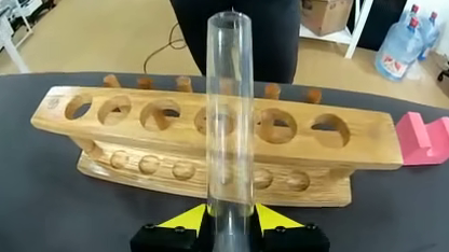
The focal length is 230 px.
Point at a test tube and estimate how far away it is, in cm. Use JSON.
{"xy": [229, 31], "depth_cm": 10.6}
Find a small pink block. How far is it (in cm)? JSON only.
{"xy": [429, 144], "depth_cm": 16.0}
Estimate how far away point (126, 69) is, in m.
1.369
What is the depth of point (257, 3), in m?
0.477
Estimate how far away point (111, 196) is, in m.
0.169
